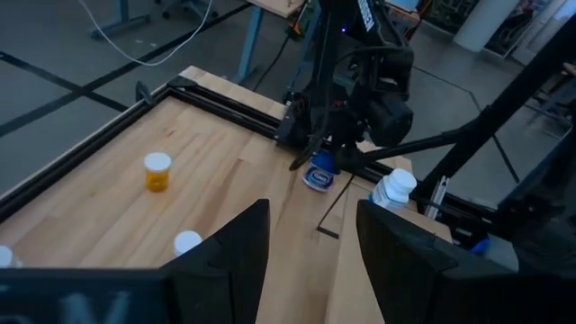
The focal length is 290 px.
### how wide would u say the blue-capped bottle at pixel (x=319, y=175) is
6.3 centimeters

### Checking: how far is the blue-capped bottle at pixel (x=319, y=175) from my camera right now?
66.6 centimeters

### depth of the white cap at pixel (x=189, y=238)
43.0 centimeters

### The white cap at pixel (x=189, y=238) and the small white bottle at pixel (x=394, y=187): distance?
31.6 centimeters

